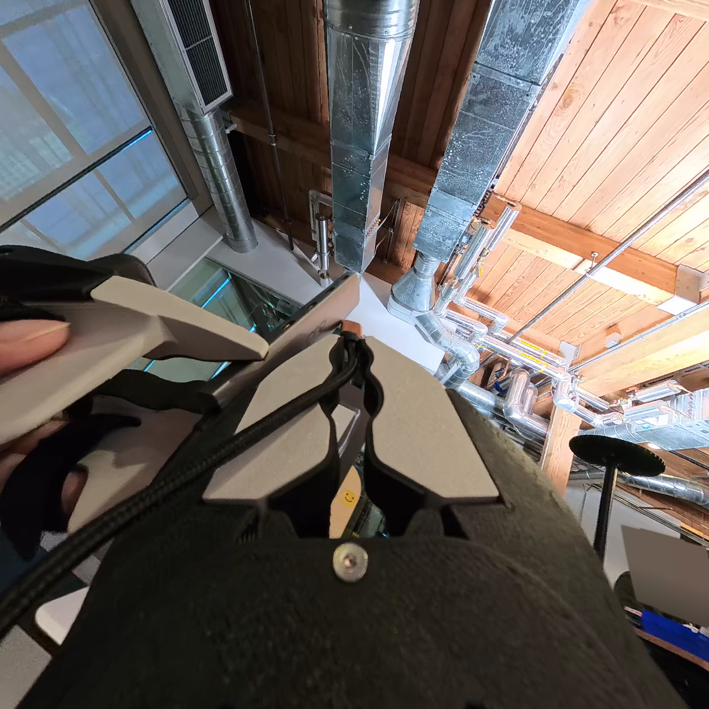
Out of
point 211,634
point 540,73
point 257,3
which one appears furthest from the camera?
point 257,3

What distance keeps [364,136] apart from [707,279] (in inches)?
99.33

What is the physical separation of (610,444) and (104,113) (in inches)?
165.90

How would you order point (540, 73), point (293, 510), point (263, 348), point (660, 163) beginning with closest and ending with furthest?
1. point (293, 510)
2. point (263, 348)
3. point (540, 73)
4. point (660, 163)

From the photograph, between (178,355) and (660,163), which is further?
(660,163)

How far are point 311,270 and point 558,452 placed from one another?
3121 mm

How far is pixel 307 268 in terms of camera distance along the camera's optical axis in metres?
3.477

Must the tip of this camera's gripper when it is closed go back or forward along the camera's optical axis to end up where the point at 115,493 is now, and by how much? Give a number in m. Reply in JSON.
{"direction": "back", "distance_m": 0.046}

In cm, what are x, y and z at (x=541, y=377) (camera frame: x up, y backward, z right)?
(-26.9, -346.5, 217.9)

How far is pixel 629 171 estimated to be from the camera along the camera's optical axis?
6.145ft

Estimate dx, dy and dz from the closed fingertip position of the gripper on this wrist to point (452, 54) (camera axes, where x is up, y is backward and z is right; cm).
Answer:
(183.0, -167.6, 60.4)

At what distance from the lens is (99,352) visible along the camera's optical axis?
8.3cm

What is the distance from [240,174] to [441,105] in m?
2.306

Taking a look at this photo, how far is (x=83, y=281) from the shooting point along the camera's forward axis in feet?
0.311

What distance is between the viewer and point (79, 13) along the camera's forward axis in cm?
200.9

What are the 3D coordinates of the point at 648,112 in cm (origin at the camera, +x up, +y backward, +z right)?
(132.6, -163.3, 161.4)

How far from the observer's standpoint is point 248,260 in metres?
3.475

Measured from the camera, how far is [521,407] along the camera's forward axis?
123.48 inches

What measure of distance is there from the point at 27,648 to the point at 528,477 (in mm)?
542

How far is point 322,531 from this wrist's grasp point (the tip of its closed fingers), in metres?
0.343

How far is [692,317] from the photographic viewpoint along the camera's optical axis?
1.998 meters

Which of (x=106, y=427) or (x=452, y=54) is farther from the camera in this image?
(x=452, y=54)

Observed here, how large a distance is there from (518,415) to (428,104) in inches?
111.83

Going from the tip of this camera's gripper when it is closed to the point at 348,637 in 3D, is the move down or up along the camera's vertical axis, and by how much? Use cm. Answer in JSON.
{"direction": "down", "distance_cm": 4.7}

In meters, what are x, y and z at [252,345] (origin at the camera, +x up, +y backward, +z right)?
(0.003, -0.097, -0.033)

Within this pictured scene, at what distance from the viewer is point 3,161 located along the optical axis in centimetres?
201.5

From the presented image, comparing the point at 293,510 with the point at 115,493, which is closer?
the point at 293,510
